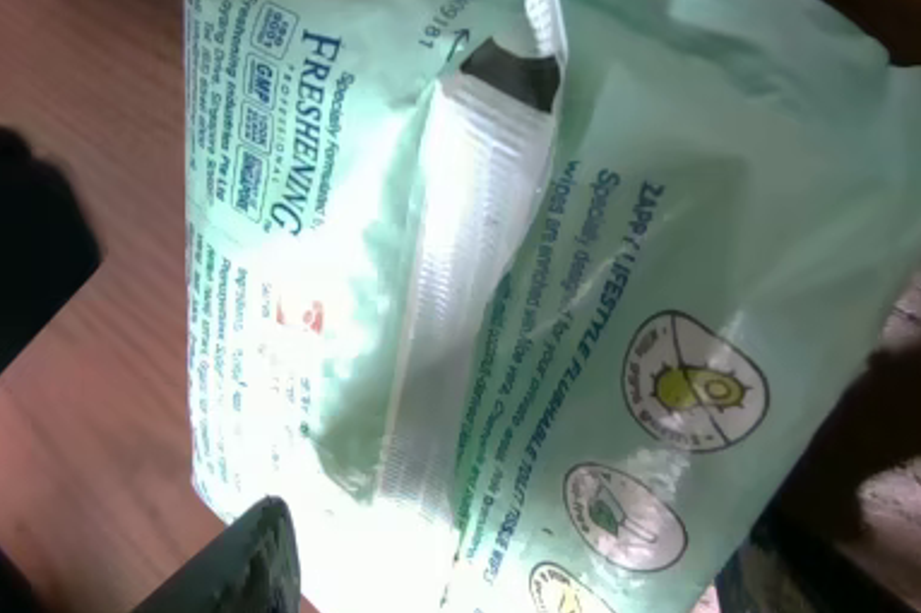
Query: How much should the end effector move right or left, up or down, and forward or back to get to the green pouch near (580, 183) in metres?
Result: right by 0.008 m, up by 0.051 m, back by 0.012 m
